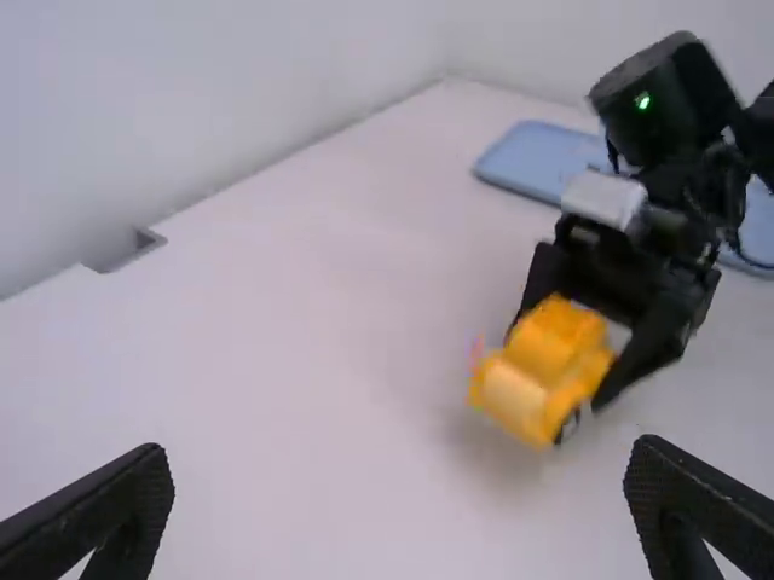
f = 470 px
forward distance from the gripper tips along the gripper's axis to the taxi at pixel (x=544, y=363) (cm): 14.2
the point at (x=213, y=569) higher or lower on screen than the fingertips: lower
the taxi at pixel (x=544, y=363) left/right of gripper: right
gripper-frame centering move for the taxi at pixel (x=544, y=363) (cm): 7.9 to the right, 7.3 down
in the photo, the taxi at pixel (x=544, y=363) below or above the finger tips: above
